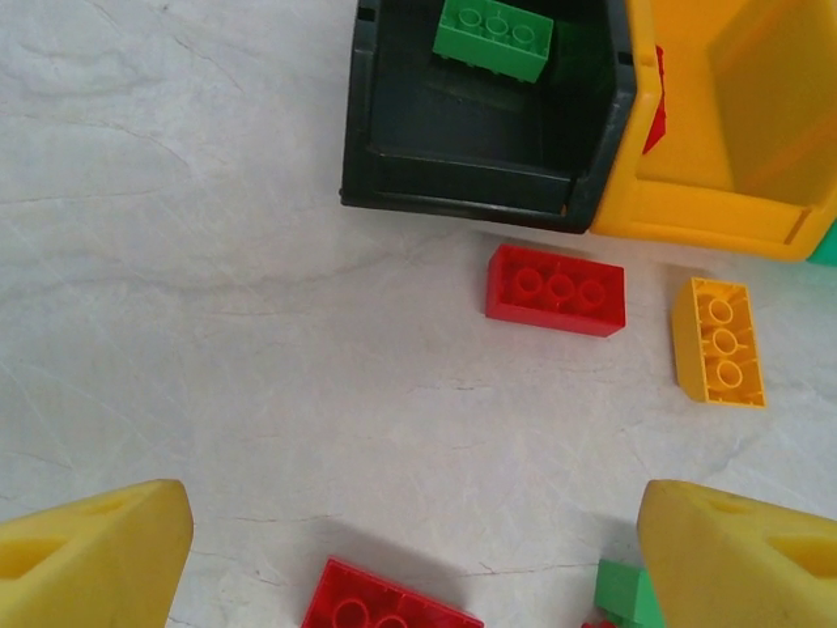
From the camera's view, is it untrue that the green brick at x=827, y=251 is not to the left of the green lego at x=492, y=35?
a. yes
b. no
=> b. no
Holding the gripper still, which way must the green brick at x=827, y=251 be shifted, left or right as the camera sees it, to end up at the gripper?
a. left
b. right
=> a. left
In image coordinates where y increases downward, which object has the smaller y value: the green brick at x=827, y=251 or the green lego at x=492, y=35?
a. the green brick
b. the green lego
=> b. the green lego
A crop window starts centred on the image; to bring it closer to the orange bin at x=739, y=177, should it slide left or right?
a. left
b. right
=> b. right
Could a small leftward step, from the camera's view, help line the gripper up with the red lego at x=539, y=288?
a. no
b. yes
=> a. no
